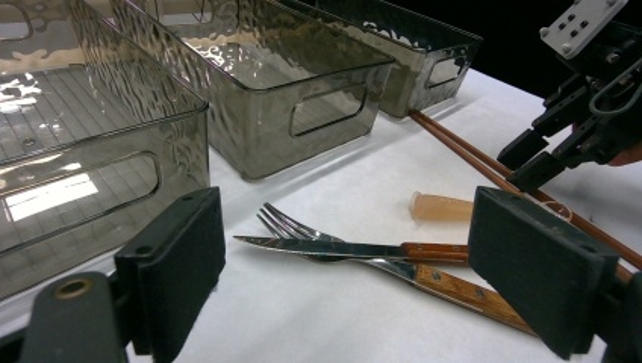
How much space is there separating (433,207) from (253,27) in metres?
0.33

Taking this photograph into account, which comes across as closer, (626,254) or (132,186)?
(132,186)

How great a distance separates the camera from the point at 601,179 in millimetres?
343

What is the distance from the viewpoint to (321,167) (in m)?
0.28

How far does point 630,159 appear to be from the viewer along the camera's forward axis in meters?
0.26

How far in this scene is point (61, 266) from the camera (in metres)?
0.17

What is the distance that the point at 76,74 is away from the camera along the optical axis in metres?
0.32

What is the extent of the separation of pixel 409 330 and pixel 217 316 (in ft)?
0.34

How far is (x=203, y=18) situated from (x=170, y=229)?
417 millimetres

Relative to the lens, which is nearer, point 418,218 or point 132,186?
point 132,186

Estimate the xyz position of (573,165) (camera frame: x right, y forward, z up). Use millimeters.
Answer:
(200, 259, 13)

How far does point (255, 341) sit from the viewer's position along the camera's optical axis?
0.16 metres

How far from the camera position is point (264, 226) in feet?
0.72

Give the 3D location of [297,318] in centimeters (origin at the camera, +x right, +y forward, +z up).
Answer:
(-1.3, 17.6, -7.3)

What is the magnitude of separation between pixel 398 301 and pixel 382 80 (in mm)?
185

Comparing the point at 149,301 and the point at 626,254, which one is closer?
the point at 149,301

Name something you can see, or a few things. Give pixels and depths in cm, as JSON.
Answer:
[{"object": "wooden-handled fork", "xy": [283, 223], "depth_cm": 21.9}]

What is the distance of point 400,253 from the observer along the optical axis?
0.679ft
